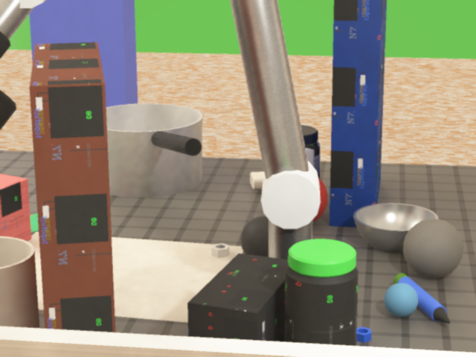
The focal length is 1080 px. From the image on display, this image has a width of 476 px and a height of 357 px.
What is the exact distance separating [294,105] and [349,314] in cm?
22.8

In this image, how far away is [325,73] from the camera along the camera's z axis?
208.37 inches

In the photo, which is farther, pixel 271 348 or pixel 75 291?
pixel 75 291

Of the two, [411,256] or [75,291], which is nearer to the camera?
[75,291]

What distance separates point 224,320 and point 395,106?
12.257 ft

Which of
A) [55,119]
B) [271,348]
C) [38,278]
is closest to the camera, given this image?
[271,348]

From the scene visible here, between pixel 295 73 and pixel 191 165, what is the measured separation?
12.530 ft

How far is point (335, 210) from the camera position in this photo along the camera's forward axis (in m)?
1.38

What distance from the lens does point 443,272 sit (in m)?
1.19

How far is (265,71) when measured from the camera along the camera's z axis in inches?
41.73

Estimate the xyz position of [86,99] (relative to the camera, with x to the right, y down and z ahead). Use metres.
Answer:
(-0.117, -0.061, 0.830)

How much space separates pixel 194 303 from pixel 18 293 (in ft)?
0.55

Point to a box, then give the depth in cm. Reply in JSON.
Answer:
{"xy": [242, 301], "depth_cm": 97.1}

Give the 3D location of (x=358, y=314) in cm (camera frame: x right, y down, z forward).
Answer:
(12.6, 14.2, 112.4)

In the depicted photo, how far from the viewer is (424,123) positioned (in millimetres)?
4336

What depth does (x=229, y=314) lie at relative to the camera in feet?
3.15

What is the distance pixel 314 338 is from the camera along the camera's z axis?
968 mm

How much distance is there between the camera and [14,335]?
73.7cm

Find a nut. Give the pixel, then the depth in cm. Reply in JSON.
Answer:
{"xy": [364, 335], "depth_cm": 105.7}
